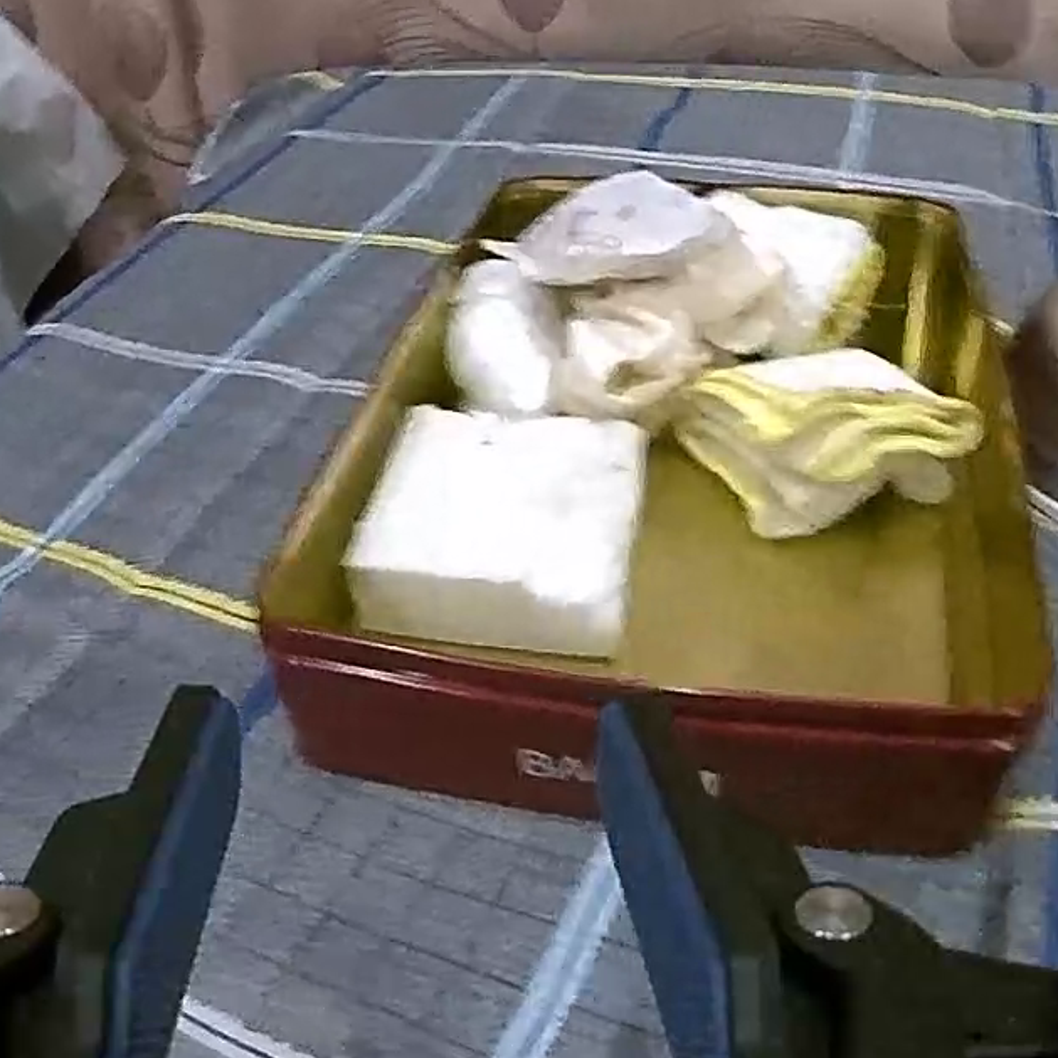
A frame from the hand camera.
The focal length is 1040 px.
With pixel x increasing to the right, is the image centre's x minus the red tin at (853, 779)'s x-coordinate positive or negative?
negative
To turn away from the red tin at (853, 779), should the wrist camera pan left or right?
left
